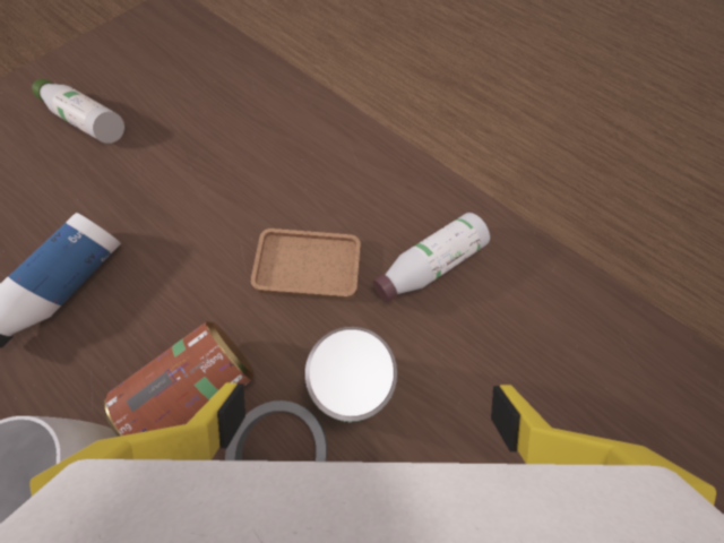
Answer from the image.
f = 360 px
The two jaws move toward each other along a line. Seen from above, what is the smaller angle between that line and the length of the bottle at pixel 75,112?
31°.
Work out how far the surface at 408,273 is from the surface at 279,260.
6.2 inches.
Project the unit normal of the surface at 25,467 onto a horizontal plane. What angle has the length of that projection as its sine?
85°.
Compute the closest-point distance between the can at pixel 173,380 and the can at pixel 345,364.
2.4 inches.
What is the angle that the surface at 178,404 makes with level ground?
35°.
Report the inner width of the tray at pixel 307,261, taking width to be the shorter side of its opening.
2.8 inches.
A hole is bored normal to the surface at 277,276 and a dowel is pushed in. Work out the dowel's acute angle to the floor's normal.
0°.
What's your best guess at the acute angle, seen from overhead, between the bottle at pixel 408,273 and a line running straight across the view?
35°.
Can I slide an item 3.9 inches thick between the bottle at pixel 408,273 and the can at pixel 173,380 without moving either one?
Yes.
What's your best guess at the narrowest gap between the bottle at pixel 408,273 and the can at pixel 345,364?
2.3 inches.
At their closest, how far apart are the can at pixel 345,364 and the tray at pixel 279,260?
2.4 inches.
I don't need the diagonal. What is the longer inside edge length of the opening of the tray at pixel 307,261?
4.5 inches.
